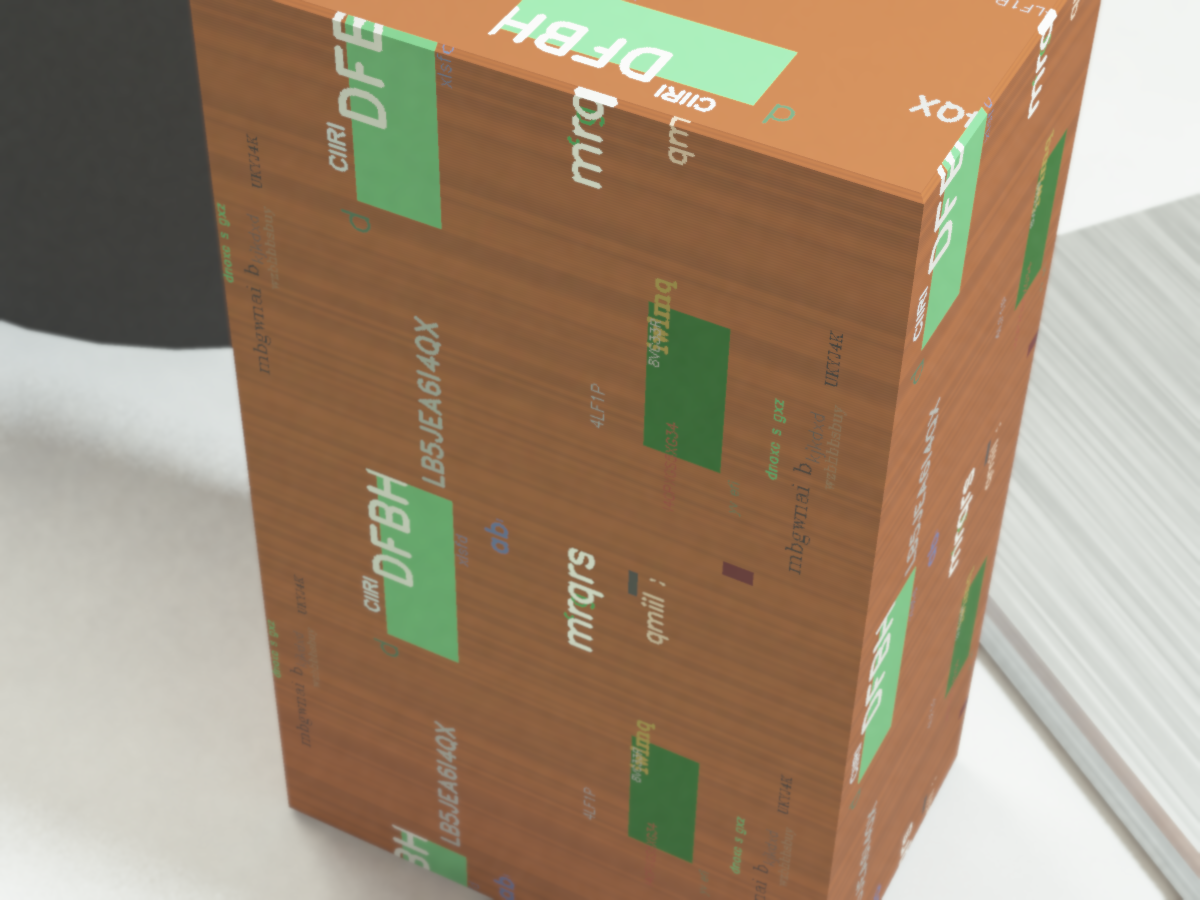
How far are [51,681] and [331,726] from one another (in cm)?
7.2

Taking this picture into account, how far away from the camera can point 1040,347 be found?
0.481 metres

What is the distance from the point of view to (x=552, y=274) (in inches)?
11.46

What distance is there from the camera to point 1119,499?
448 millimetres

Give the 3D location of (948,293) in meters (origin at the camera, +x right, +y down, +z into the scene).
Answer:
(0.043, -0.019, 0.282)

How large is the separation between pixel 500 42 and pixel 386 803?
0.514 feet

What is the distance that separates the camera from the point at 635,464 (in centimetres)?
30.6

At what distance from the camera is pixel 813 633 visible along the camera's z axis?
0.309m

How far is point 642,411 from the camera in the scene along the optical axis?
0.299 metres

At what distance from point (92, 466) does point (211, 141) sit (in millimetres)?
175

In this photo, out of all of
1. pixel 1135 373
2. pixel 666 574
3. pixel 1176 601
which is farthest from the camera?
pixel 1135 373

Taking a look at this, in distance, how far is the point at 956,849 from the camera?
0.400 meters

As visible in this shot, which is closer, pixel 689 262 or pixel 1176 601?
pixel 689 262

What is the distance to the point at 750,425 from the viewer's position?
29.1 cm

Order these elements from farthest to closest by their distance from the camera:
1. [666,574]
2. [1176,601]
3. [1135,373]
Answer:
[1135,373] → [1176,601] → [666,574]

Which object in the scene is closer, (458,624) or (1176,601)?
(458,624)

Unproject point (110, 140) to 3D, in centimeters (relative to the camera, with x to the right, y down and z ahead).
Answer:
(-9.7, -6.1, 45.6)

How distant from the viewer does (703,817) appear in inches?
13.66

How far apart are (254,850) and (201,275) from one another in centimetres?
13.6

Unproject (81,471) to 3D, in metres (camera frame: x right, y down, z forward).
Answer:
(-0.105, 0.004, 0.466)

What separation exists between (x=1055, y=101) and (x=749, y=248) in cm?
5.6

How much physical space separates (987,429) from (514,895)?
11.7 centimetres

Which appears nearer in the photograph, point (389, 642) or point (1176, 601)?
point (389, 642)
